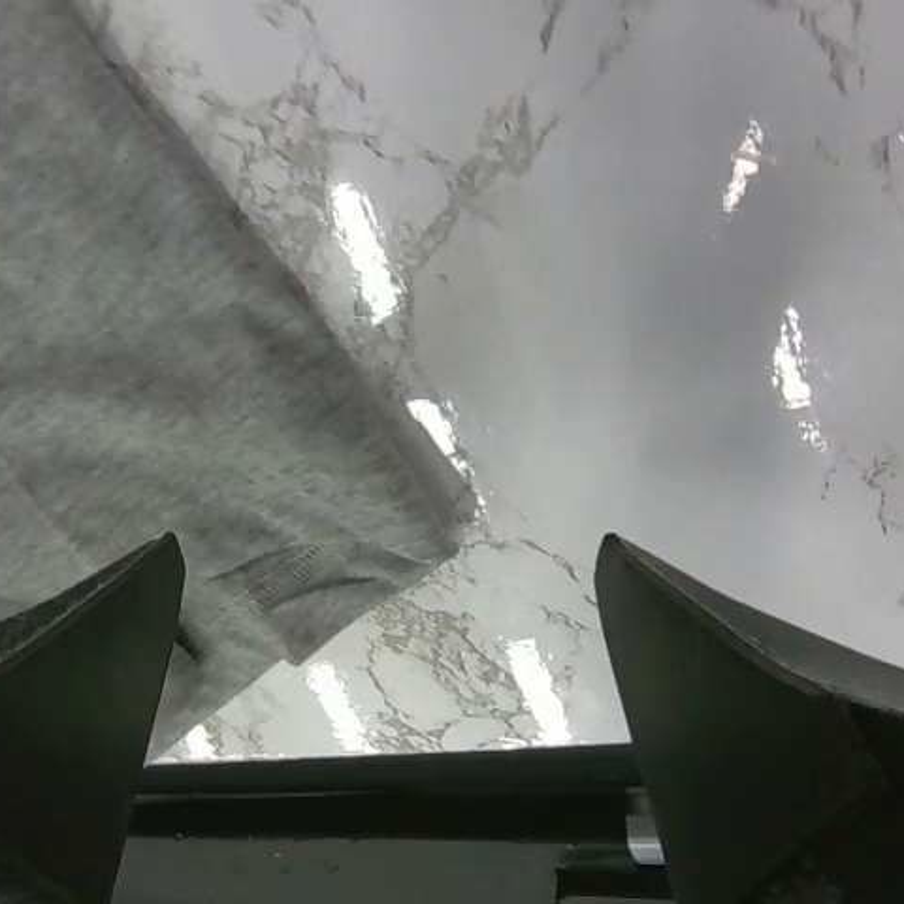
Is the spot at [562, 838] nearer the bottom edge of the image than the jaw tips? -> yes
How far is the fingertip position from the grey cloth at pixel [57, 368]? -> around 10.2 cm
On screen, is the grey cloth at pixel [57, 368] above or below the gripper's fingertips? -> above
